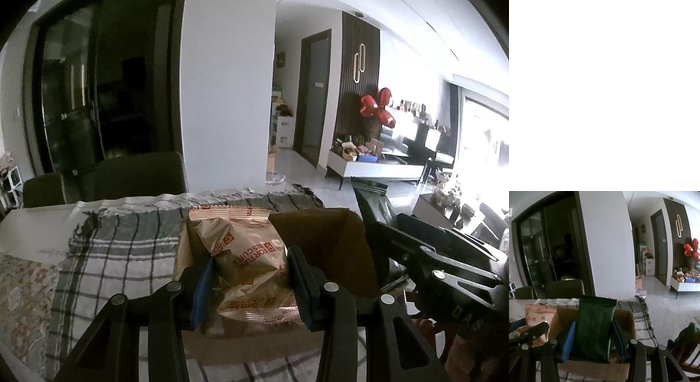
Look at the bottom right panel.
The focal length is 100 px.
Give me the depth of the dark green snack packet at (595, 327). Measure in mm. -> Roughly 104 millimeters from the viewpoint.
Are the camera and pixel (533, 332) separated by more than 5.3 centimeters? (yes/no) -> Yes
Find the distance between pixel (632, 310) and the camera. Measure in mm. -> Pixel (632, 310) sits about 479 millimeters away.
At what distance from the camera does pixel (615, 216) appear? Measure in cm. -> Somewhere near 104.6 centimeters.
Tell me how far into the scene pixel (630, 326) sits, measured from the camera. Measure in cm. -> Maybe 23.1 centimeters.
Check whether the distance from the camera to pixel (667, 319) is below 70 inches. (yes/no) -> Yes
